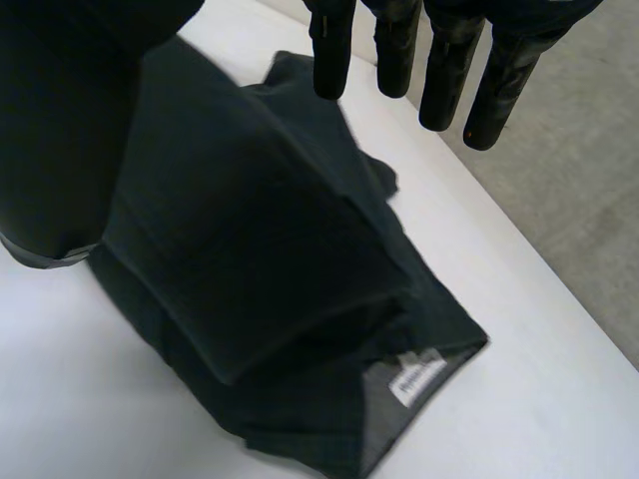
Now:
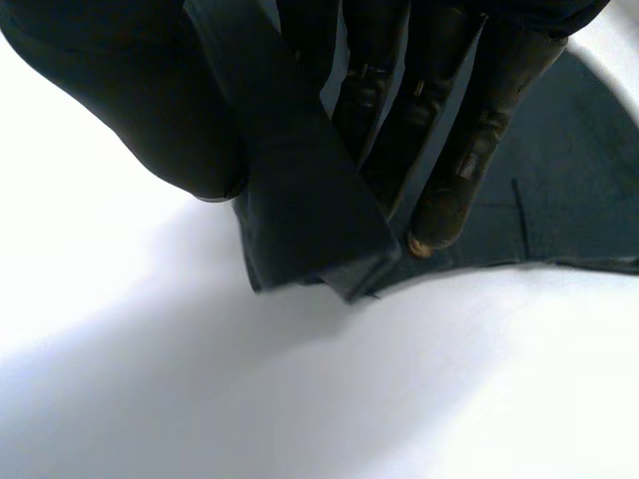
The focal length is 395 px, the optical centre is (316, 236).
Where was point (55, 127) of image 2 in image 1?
out of view
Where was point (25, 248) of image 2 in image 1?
out of view
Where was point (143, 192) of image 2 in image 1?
out of view
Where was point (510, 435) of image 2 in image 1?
out of view
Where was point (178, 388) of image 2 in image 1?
out of view
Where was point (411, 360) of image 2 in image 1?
out of view
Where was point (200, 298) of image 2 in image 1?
out of view
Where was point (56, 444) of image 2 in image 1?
out of view
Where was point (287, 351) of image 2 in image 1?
out of view
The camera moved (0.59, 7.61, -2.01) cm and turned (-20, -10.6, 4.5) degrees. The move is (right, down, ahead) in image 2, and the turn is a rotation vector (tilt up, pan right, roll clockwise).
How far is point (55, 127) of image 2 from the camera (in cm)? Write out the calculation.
Same point in image 1: out of view, so can't triangulate
Depth by eye: about 18.3 cm
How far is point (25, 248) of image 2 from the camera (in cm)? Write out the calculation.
Same point in image 1: out of view, so can't triangulate
Depth by eye: about 15.9 cm
